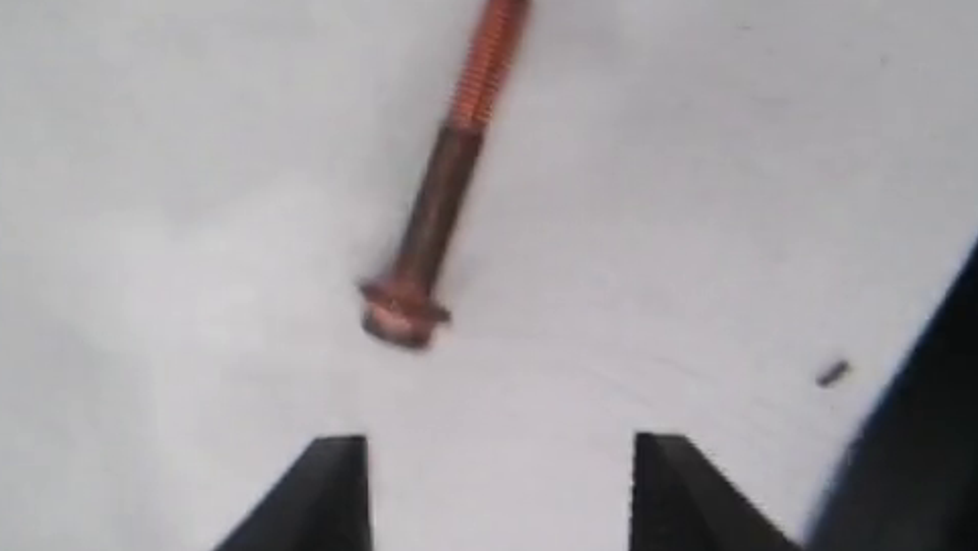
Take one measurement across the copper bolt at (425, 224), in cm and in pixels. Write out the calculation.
Actual span ≈ 7.2 cm
Opposite edges: (395, 341), (478, 23)
Span in the image = √((478 − 395)² + (341 − 23)²) = 329 px
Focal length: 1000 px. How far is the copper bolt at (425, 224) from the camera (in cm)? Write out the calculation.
Depth = focal length × actual span / span in the image = 1000 × 7.2 / 329 = 21.9 cm
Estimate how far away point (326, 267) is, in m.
0.222
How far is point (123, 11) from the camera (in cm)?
20.9
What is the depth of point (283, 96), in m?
0.215
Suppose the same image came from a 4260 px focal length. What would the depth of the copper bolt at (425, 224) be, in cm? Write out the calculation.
Depth = focal length × actual span / span in the image = 4260 × 7.2 / 329 = 93.2 cm
